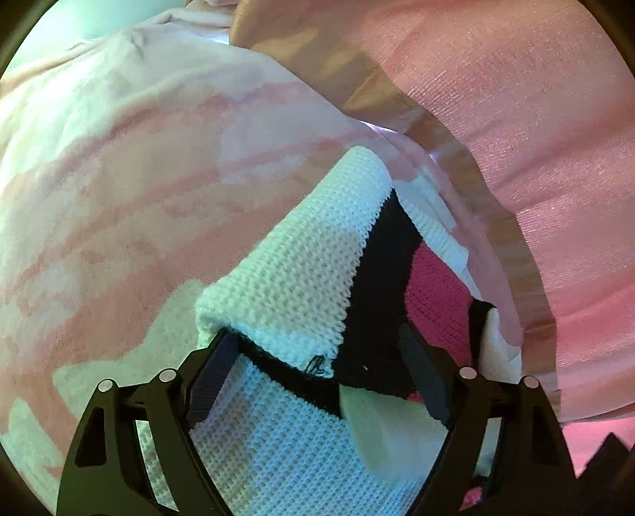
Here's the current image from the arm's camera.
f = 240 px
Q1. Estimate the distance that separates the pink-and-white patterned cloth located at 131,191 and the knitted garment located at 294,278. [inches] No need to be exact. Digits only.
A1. 4

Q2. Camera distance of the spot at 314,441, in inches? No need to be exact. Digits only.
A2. 4

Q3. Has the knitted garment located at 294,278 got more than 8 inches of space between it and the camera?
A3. No

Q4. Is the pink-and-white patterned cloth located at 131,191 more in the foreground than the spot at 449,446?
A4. No

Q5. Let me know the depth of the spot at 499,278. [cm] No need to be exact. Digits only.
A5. 29

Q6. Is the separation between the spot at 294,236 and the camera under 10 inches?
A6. Yes

